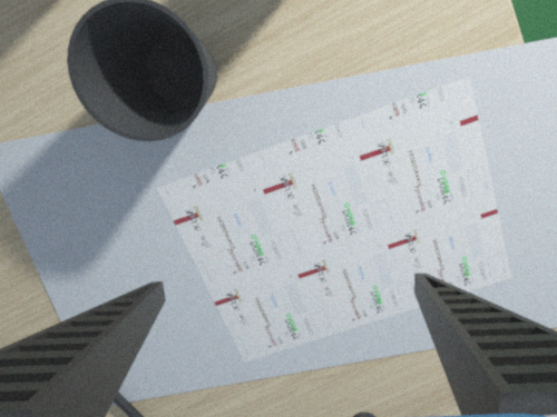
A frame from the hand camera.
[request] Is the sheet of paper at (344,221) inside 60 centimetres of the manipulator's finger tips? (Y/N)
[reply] Y
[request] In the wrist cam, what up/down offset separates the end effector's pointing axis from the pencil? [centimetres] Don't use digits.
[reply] down: twenty-eight centimetres
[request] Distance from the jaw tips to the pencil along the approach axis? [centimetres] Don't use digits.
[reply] twenty-three centimetres
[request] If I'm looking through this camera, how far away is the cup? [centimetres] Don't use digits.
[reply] thirty-two centimetres
